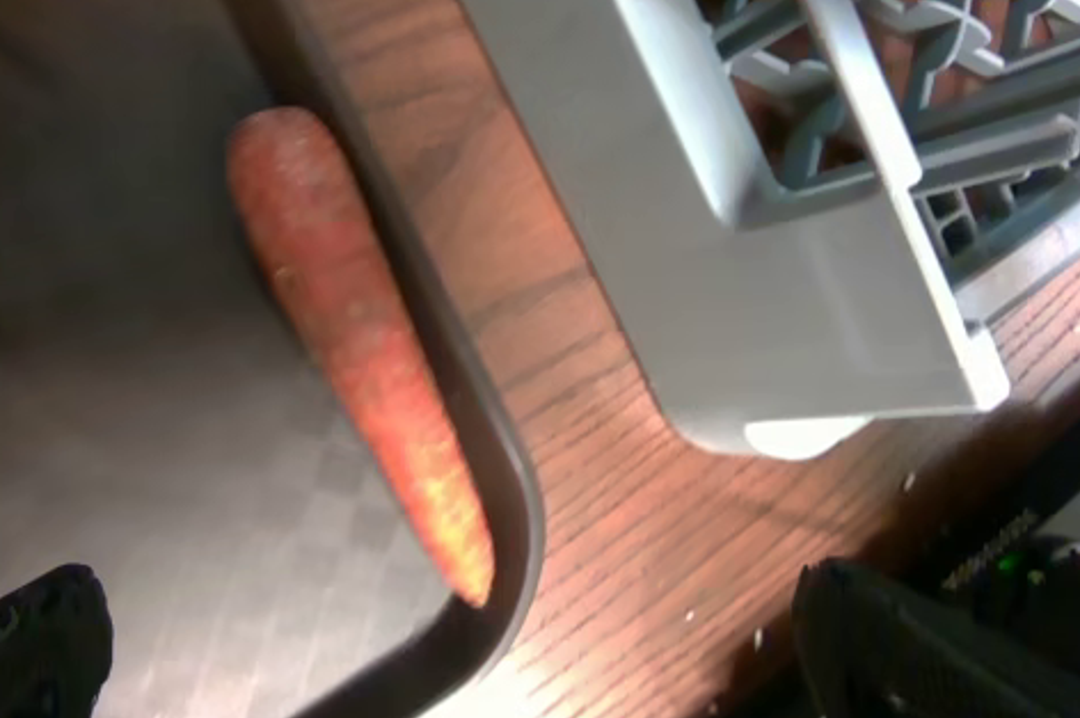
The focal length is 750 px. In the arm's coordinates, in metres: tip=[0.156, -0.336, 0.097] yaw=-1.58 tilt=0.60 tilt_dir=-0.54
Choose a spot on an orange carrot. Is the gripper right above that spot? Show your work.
Orange carrot: at (300, 206)
Going straight down, the gripper lands at: (314, 489)
Gap right in the image ≈ -0.009 m
Gap up in the image ≈ 0.067 m
Image right, in the arm's axes = (cos(yaw), sin(yaw)) = (cos(-1.58), sin(-1.58)) = (-0.009, -1.000)
Image up, in the arm's axes = (-sin(yaw), cos(yaw)) = (1.000, -0.009)
Move = gap right × image right + gap up × image up = -0.009 × (-0.009, -1.000) + 0.067 × (1.000, -0.009) = (0.067, 0.008) m
New position = tip + move = (0.156, -0.336) + (0.067, 0.008) = (0.223, -0.328) m
Length of the move = √(0.067² + 0.008²) = 0.067 m
Lined up (within 0.02 m)? 0.067 ≥ 0.02, so no
